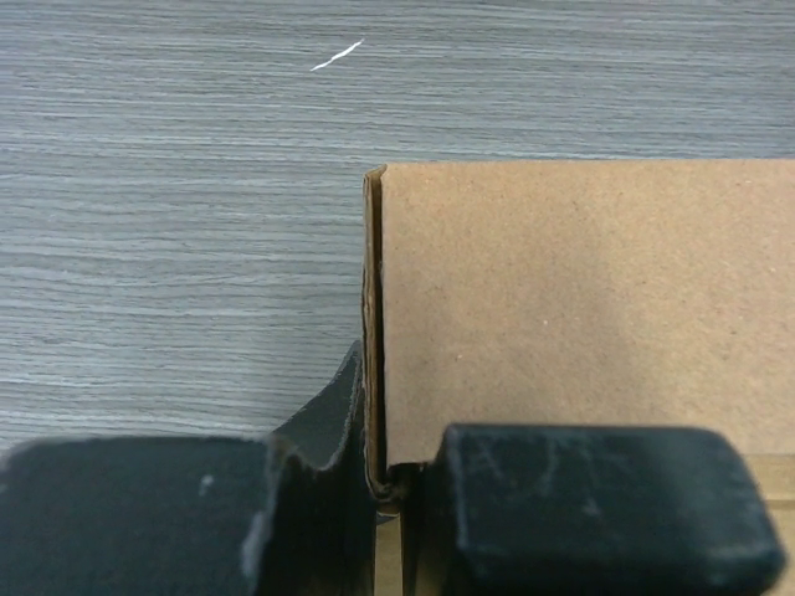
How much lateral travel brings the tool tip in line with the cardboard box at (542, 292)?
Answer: 2.2 cm right
